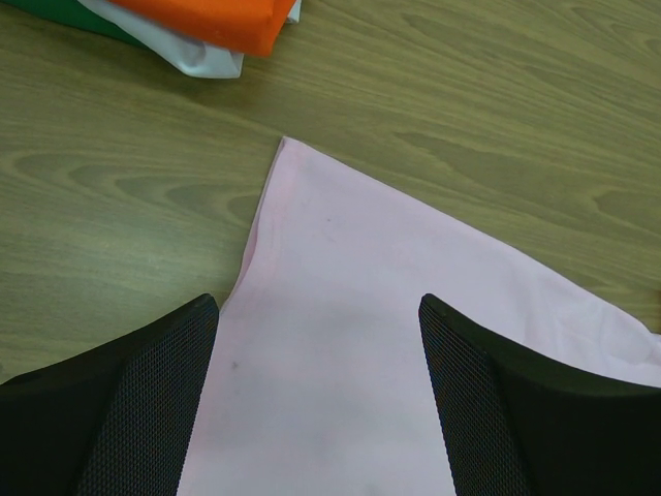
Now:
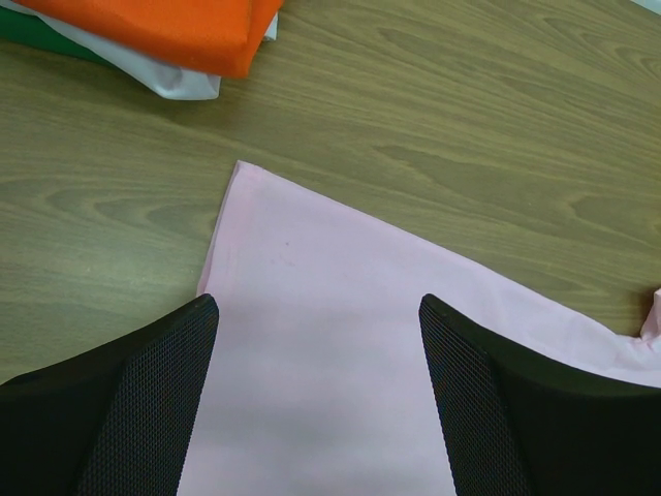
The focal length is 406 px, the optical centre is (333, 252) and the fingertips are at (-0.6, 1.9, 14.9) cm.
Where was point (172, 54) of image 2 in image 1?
[197, 27]
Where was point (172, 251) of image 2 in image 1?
[190, 231]
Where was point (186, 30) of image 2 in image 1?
[211, 3]
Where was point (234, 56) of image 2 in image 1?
[259, 30]
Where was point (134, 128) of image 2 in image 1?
[156, 106]
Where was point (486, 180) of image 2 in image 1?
[508, 170]
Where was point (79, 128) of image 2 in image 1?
[101, 105]
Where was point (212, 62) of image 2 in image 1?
[236, 37]
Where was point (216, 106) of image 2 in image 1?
[237, 88]
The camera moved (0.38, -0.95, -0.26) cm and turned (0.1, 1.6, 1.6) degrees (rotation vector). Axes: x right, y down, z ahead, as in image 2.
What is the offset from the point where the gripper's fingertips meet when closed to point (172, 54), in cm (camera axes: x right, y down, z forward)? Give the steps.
In image 1: (197, 27)
Lens distortion: small
Corrected for the turn = (197, 27) rotated by (-0.1, -1.6, -1.6) degrees = (178, 30)
Disparity in y = 30 - 54 = -24 px
Pixels from centre = 30 - 252 = -222 px
Depth = (focal length * move down - pixels from centre * move ahead) / disparity = (406 * (-0.95) - (-222) * (-0.26)) / (-24) = (-385.7 - 57.72) / (-24) = -443.42 / (-24) = 18.5 cm
Right of the camera ≈ -7.4 cm
Down from the camera ≈ -9.2 cm
Offset = (right, down, depth) - fingertips = (-7.4, -9.2, 18.5) - (-0.6, 1.9, 14.9) = (-6.8, -11.1, 3.6) cm
If I closed now, would that point be between the fingertips? no
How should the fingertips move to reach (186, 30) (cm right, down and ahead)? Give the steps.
In image 1: (211, 3)
Lens distortion: small
Corrected for the turn = (211, 3) rotated by (-0.1, -1.6, -1.6) degrees = (192, 5)
Disparity in y = 5 - 30 = -25 px
Pixels from centre = 5 - 252 = -247 px
Depth = (focal length * move down - pixels from centre * move ahead) / disparity = (406 * (-0.95) - (-247) * (-0.26)) / (-25) = (-385.7 - 64.22) / (-25) = -449.92 / (-25) = 18.0 cm
Right of the camera ≈ -6.6 cm
Down from the camera ≈ -10.0 cm
Offset = (right, down, depth) - fingertips = (-6.6, -10.0, 18.0) - (-0.6, 1.9, 14.9) = (-6.0, -11.9, 3.1) cm
If I closed now, would that point be between the fingertips? no
